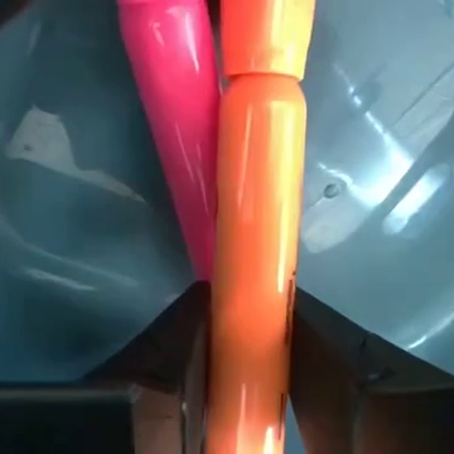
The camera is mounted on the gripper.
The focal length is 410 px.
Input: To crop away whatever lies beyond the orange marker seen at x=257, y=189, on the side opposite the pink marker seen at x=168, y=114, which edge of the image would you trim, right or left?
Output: right
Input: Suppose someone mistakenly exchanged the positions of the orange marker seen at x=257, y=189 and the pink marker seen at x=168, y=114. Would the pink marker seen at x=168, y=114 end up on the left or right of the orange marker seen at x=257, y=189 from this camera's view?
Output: right
